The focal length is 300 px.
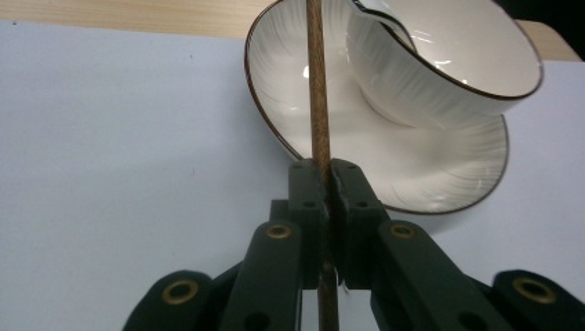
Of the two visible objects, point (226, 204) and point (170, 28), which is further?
point (170, 28)

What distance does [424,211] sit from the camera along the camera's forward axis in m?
0.15

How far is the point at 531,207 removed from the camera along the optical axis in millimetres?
217

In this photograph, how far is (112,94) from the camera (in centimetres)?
17.1

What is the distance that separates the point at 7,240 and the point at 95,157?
0.159 feet

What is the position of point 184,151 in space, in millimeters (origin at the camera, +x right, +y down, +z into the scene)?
(-60, -8, 167)

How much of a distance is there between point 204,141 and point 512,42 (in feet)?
0.66

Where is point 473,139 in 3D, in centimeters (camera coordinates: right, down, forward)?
(12.4, -1.8, 20.3)

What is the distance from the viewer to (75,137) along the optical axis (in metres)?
0.15

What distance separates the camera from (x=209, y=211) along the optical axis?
6.07 inches

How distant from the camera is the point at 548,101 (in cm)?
29.1

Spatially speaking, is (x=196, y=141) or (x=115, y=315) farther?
(x=196, y=141)

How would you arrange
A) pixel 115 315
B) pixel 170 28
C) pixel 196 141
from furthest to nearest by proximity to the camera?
pixel 170 28 > pixel 196 141 > pixel 115 315

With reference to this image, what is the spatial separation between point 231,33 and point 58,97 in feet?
0.46

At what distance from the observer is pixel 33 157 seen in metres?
0.14

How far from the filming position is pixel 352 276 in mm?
75

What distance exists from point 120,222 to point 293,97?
0.399 feet

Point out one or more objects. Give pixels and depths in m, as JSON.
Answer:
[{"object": "plate", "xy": [276, 83], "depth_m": 0.194}, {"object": "brown chopstick", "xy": [318, 104], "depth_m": 0.116}]
